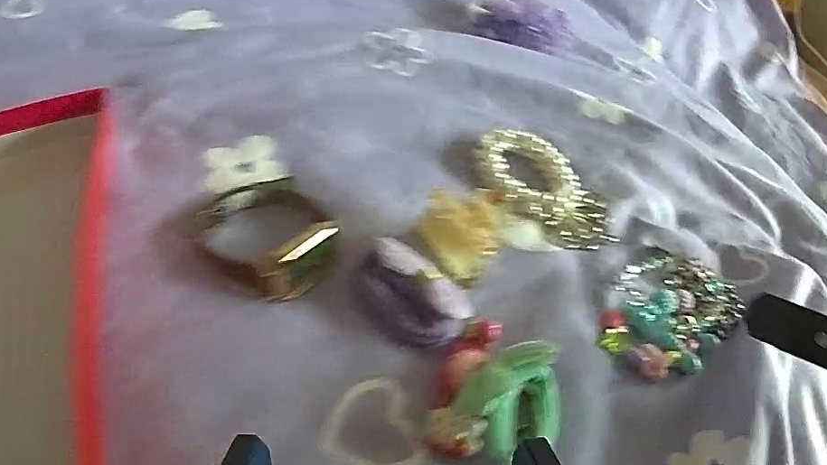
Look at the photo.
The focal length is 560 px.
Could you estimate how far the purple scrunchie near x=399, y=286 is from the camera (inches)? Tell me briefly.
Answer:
8.9 inches.
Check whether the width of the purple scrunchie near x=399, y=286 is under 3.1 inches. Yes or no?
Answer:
yes
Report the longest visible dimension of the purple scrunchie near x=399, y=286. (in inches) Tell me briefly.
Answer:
2.0 inches, roughly.
